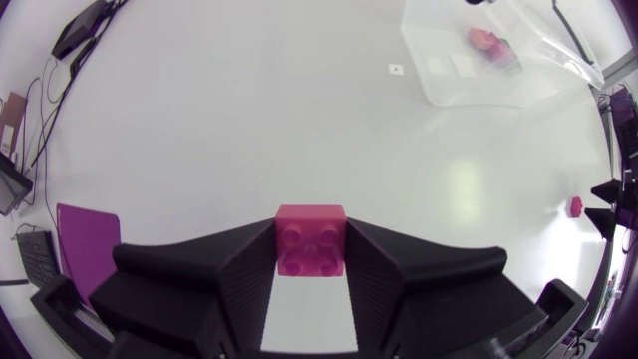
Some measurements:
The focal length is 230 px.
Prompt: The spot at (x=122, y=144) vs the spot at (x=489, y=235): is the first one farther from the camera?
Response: yes

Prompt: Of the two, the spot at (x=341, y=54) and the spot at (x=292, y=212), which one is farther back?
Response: the spot at (x=341, y=54)

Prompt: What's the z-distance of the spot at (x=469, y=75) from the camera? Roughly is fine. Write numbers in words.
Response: twenty-five centimetres

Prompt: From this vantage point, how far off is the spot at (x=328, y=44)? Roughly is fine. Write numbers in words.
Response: twenty-six centimetres

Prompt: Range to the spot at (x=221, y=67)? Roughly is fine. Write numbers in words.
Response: twenty-six centimetres

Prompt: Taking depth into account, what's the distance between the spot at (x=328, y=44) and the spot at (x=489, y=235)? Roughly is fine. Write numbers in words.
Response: thirty-two centimetres

